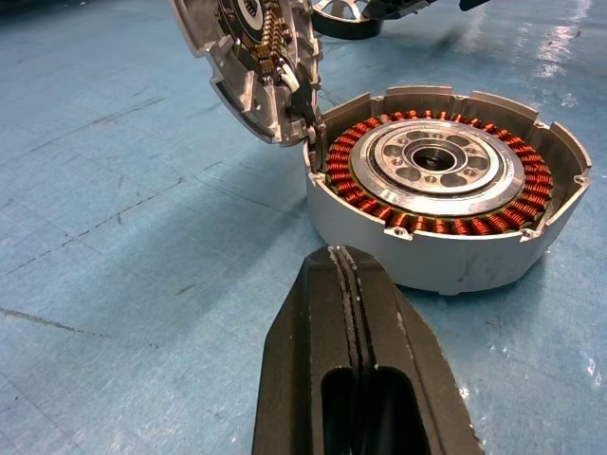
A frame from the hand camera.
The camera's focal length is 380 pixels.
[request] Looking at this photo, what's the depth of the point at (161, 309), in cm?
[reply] Roughly 12.2 cm.
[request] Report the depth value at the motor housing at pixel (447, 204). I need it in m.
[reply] Roughly 0.118 m.
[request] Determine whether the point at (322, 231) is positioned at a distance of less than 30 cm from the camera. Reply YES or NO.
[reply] YES.
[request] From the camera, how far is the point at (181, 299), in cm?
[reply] Roughly 12.5 cm.
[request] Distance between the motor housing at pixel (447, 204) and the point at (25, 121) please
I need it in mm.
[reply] Roughly 248 mm.
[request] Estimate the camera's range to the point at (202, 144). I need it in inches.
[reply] Roughly 7.7 in.
